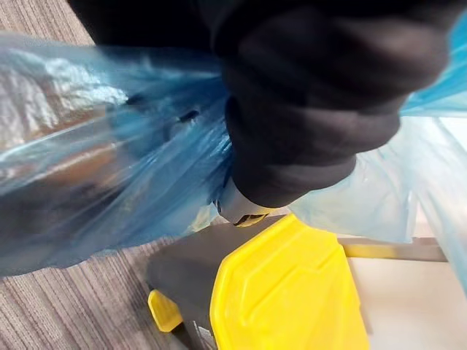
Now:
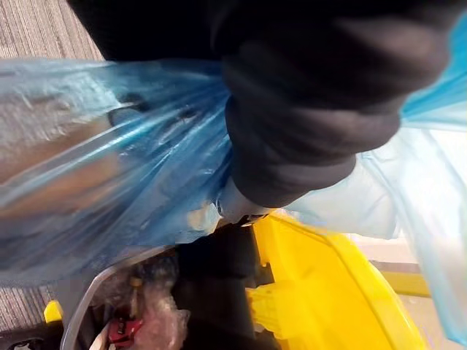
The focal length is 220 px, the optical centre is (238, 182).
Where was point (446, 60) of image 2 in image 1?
on the gripper
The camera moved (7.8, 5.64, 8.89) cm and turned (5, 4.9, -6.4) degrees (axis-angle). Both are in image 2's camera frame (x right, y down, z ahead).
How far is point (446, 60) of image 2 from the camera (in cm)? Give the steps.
Same point in image 1: it moves with the camera, so can't triangulate
Estimated depth ≈ 5.0 cm
